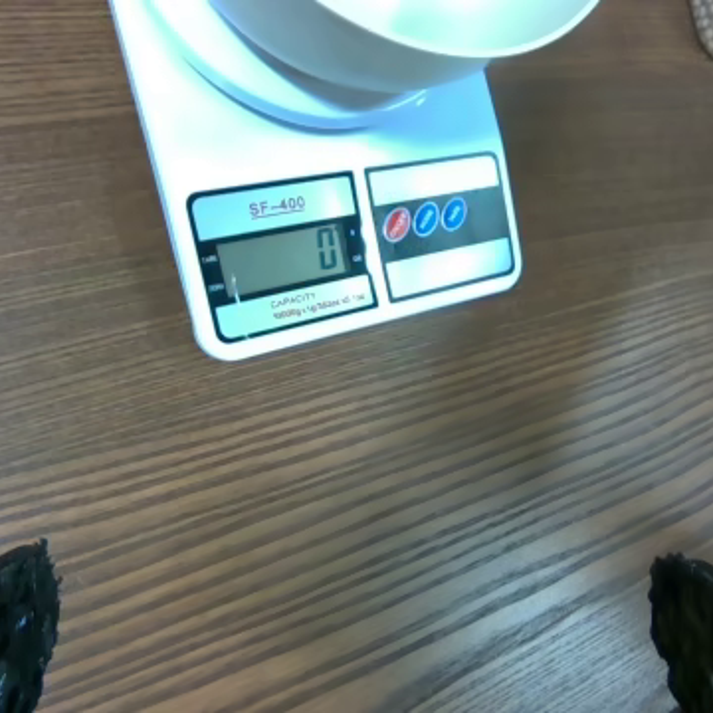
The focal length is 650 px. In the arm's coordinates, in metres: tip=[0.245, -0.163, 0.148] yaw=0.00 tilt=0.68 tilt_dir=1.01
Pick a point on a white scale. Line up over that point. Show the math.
White scale: at (335, 187)
Spot straight below the gripper: (196, 488)
Error right in the picture ≈ 0.045 m
Error up in the picture ≈ 0.117 m
Picture right, in the arm's axes = (cos(yaw), sin(yaw)) = (cos(0.00), sin(0.00)) = (1.000, 0.000)
Picture up, in the arm's axes = (-sin(yaw), cos(yaw)) = (0.000, 1.000)
Move = error right × picture right + error up × picture up = 0.045 × (1.000, 0.000) + 0.117 × (0.000, 1.000) = (0.045, 0.117) m
Goal = tip + move = (0.245, -0.163) + (0.045, 0.117) = (0.290, -0.046) m
Length of the move = √(0.045² + 0.117²) = 0.125 m
Lined up to begin with (within 0.02 m)? 0.125 ≥ 0.02, so no
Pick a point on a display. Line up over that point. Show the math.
Display: at (274, 260)
Spot straight below the gripper: (196, 488)
Error right in the picture ≈ 0.022 m
Error up in the picture ≈ 0.086 m
Picture right, in the arm's axes = (cos(yaw), sin(yaw)) = (cos(0.00), sin(0.00)) = (1.000, 0.000)
Picture up, in the arm's axes = (-sin(yaw), cos(yaw)) = (0.000, 1.000)
Move = error right × picture right + error up × picture up = 0.022 × (1.000, 0.000) + 0.086 × (0.000, 1.000) = (0.022, 0.086) m
Goal = tip + move = (0.245, -0.163) + (0.022, 0.086) = (0.267, -0.077) m
Length of the move = √(0.022² + 0.086²) = 0.089 m
Lined up to begin with (within 0.02 m)? 0.089 ≥ 0.02, so no
